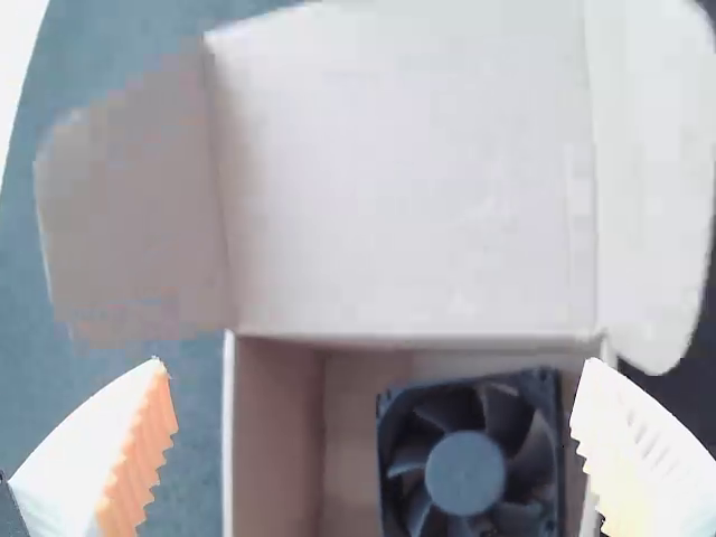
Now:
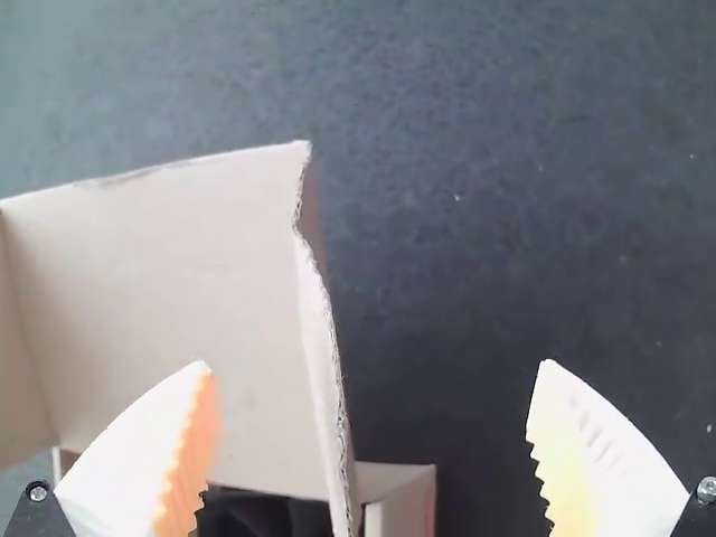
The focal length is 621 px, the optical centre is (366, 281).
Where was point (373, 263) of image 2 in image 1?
hidden
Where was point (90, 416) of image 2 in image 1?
[294, 279]
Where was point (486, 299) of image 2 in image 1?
hidden
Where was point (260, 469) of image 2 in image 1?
[502, 307]
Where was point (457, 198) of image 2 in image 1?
hidden
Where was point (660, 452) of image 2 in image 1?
out of view
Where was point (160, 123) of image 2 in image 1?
hidden
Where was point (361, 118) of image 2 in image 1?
hidden
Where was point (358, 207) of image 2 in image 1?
hidden
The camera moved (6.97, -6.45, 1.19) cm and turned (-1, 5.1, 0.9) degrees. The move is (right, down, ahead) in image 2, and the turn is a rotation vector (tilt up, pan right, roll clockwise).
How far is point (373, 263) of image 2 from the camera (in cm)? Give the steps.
In image 1: hidden, so can't triangulate
Depth ≈ 32.0 cm
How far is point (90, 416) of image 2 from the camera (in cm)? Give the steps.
In image 1: (294, 279)
Lens distortion: too large to triangulate
Depth ≈ 24.2 cm
